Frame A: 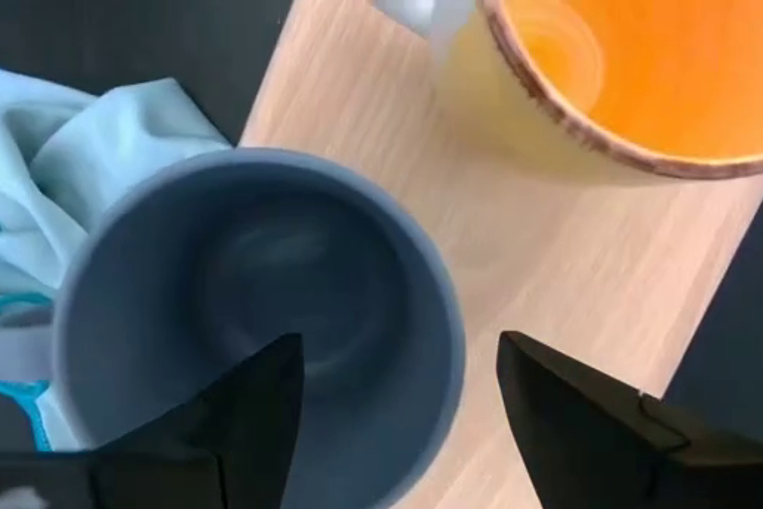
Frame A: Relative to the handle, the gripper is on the right.
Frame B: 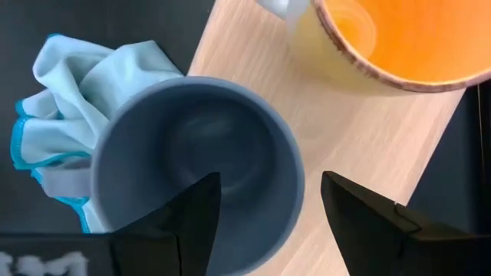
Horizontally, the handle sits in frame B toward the left.
